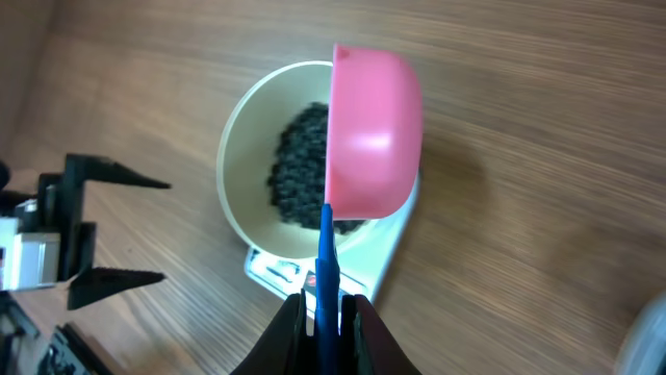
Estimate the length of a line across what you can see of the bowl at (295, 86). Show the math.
Real size ≈ 16.1 cm
Opposite edges: (264, 250), (278, 69)
Size in the image = √((278 - 264)² + (250 - 69)²) = 182 px
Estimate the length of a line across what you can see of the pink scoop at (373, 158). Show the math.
Real size ≈ 7.6 cm
Opposite edges: (370, 217), (379, 50)
Size in the image = √((379 - 370)² + (217 - 50)²) = 167 px
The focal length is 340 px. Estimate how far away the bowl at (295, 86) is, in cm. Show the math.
Depth = focal length · real size / size in the image = 340 · 16.1 / 182 = 30.1 cm
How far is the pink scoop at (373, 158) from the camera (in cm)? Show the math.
Depth = focal length · real size / size in the image = 340 · 7.6 / 167 = 15.5 cm
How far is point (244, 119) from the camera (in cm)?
32.3
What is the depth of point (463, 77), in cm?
33.1
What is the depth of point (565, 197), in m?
0.28
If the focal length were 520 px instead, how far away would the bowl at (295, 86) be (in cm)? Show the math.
Depth = focal length · real size / size in the image = 520 · 16.1 / 182 = 46.0 cm
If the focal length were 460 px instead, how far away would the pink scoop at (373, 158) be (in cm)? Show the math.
Depth = focal length · real size / size in the image = 460 · 7.6 / 167 = 20.9 cm
